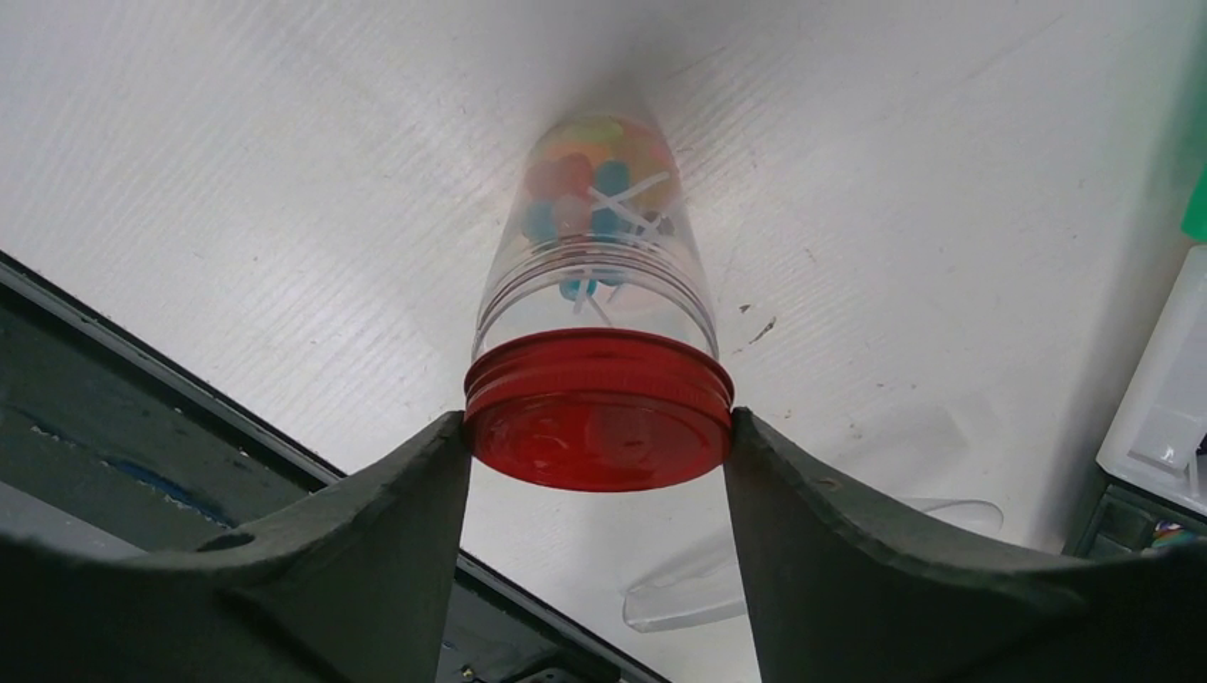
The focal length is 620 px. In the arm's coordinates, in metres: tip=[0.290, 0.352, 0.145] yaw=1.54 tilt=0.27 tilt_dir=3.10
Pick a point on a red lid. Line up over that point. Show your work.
Red lid: at (597, 404)
Where the gripper would land: (599, 420)
Error right in the image: about -0.001 m
Error up in the image: about 0.020 m
Image right, in the arm's axes = (cos(yaw), sin(yaw)) = (cos(1.54), sin(1.54)) = (0.031, 1.000)
Image up, in the arm's axes = (-sin(yaw), cos(yaw)) = (-1.000, 0.031)
Move = error right * image right + error up * image up = -0.001 * (0.031, 1.000) + 0.020 * (-1.000, 0.031) = (-0.020, 0.000) m
Goal = tip + move = (0.290, 0.352) + (-0.020, 0.000) = (0.270, 0.352) m
Distance to move = sqrt((-0.020)^2 + 0.000^2) = 0.02000 m
Lined up before moving (within 0.02 m)? 0.02000 >= 0.02, so no
